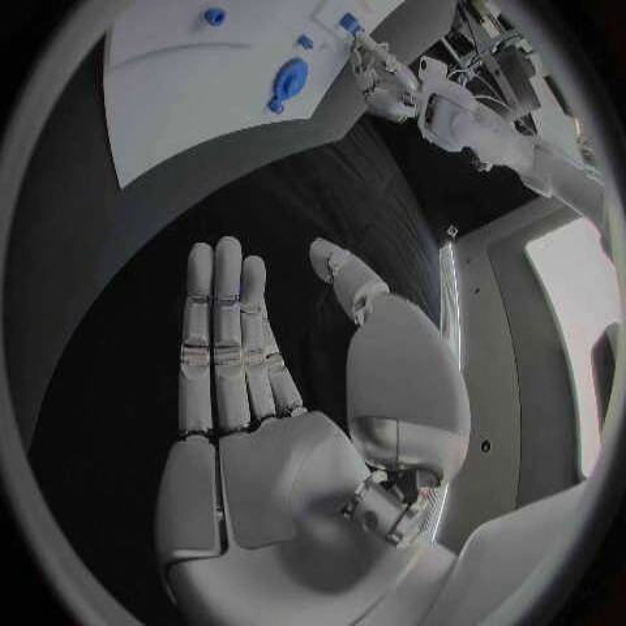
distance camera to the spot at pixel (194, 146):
16.1 centimeters
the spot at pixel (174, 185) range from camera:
18.0 centimeters
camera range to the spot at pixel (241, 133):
21.6 centimeters
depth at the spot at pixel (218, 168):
24.2 centimeters
